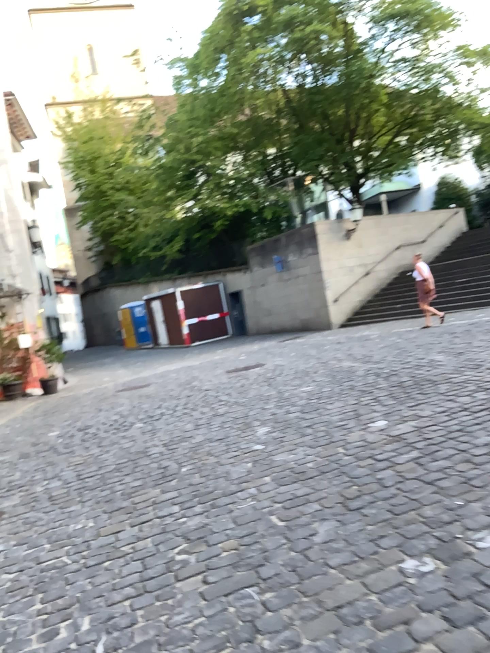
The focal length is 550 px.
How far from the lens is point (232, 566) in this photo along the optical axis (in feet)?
8.46

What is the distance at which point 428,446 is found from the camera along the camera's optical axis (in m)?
3.63

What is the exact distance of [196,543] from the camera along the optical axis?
9.49ft

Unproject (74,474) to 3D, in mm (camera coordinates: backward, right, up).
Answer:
(-4715, -1464, -1338)

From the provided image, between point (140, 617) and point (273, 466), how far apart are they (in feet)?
5.55

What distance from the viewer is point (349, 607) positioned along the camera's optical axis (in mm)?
2102

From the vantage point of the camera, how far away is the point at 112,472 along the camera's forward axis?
4539mm

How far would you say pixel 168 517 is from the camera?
10.9 ft

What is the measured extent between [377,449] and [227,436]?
5.20 ft

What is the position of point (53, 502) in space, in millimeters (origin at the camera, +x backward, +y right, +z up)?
(-4105, -1428, -1376)

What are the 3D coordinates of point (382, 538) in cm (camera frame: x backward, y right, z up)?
(-255, 65, -102)

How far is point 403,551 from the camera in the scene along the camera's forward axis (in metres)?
2.40

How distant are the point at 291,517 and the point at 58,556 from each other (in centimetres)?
134

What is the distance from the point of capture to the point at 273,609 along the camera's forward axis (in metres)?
2.19

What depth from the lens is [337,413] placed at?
16.3 ft
